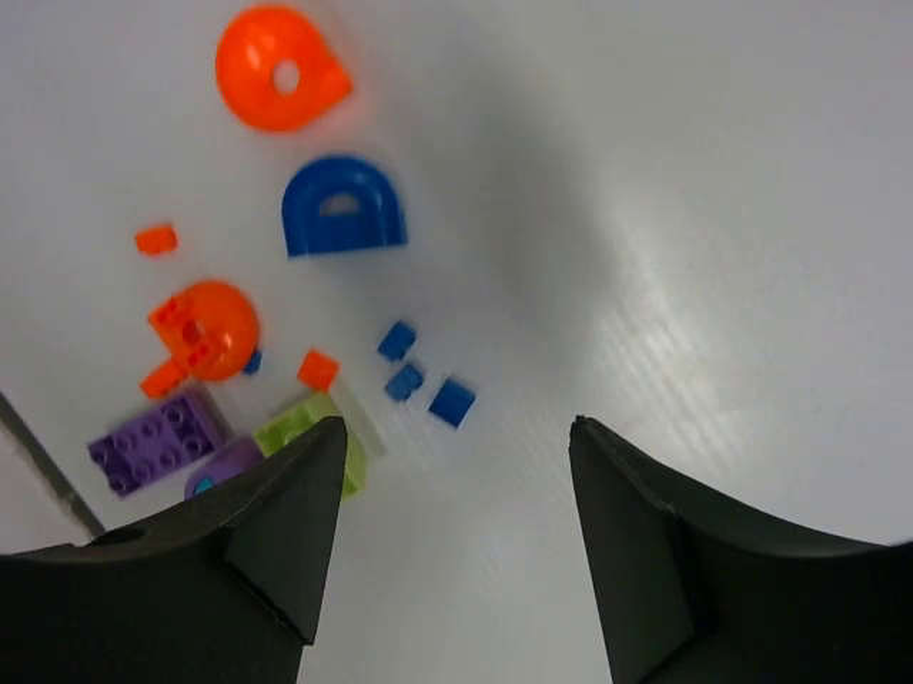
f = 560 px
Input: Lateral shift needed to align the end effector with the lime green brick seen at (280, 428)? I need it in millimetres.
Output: Left: 79 millimetres.
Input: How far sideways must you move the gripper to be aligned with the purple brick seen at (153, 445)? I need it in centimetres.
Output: Left: 14.3 centimetres.
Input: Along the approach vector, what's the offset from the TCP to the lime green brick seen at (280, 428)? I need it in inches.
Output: 2.2 inches.
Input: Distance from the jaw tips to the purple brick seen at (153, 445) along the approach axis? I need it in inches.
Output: 2.2 inches.
